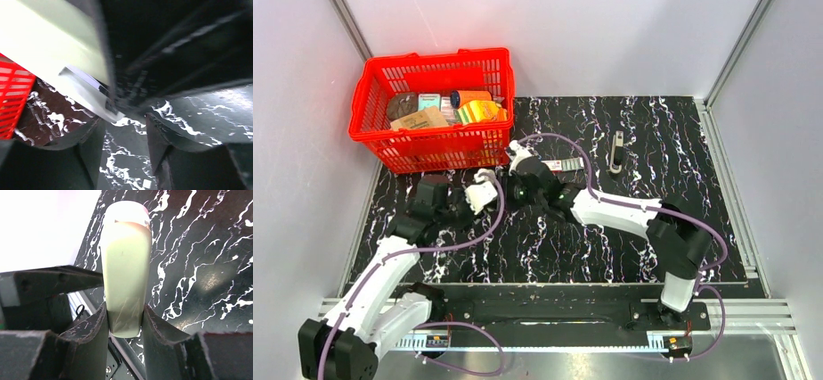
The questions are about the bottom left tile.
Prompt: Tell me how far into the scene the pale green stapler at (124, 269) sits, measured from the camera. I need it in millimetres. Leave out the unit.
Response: 91

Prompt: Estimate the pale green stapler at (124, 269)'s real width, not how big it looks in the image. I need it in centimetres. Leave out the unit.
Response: 2.8

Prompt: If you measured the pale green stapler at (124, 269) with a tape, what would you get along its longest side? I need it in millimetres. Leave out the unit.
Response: 105

